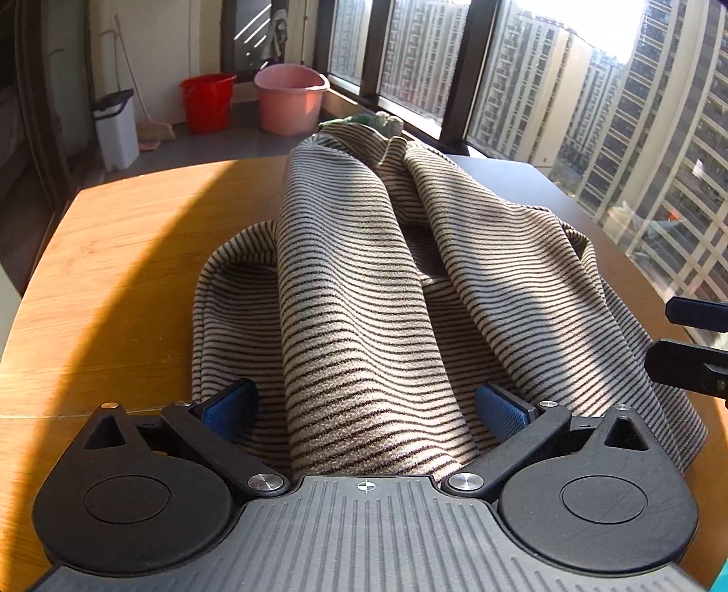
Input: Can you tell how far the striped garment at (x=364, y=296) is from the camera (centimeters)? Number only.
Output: 13.3
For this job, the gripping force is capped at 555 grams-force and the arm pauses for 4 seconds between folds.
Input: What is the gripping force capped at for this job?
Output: The gripping force is capped at 555 grams-force.
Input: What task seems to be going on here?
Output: The gripper seems to be folding or arranging a striped garment.
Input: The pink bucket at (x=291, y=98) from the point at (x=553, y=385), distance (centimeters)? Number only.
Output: 184.0
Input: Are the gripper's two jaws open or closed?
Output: Open
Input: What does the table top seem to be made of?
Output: It seems to be made of wood, or something with a wood-like finish.
